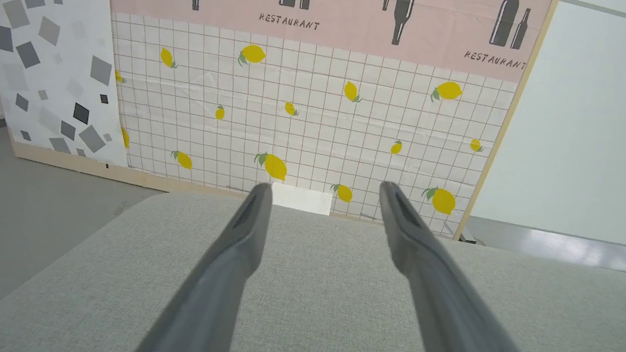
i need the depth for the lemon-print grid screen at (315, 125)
I'd estimate 88.1 centimeters.

